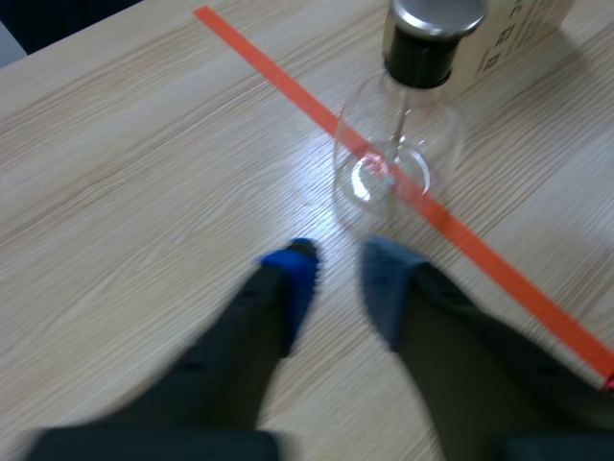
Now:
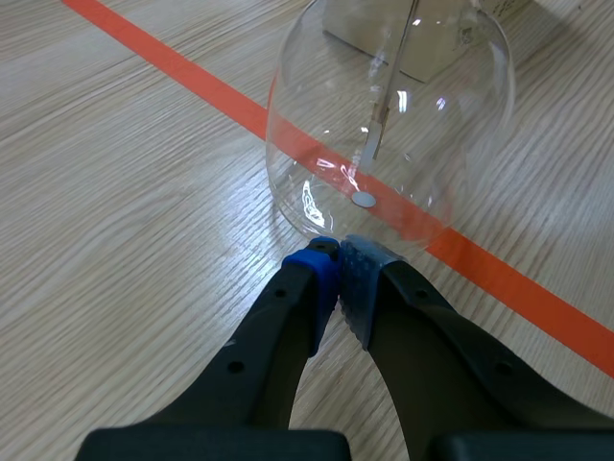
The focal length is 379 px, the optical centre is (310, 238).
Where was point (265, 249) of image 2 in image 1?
[328, 204]
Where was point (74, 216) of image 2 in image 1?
[227, 176]
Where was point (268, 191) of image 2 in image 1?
[333, 171]
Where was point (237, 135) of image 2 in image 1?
[318, 133]
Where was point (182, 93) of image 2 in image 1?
[286, 102]
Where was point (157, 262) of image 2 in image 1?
[270, 206]
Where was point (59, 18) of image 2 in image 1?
[210, 42]
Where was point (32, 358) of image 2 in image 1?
[212, 245]
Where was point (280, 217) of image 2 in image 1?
[338, 187]
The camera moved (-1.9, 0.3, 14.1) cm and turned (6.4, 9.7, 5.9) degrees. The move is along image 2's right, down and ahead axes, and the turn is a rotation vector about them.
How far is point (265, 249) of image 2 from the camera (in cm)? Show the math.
Match in image 1: (328, 204)
Lens distortion: small
Corrected for the turn = (328, 204) rotated by (-6.4, -9.7, -5.9) degrees = (262, 248)
Disparity in x = 262 − 265 = -3 px, too small to triangulate
Depth ≈ 17.4 cm
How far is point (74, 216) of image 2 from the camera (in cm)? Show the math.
Match in image 1: (227, 176)
Lens distortion: small
Corrected for the turn = (227, 176) rotated by (-6.4, -9.7, -5.9) degrees = (154, 229)
Disparity in x = 154 − 74 = 80 px
Pixels from centre = 154 − 310 = -156 px
Depth = (focal length × move right − pixels from centre × move ahead) ÷ disparity = (379 × (-1.9) − (-156) × 14.1) ÷ 80 = (-720.1 − (-2199.6)) ÷ 80 = 1479.5 ÷ 80 = 18.5 cm
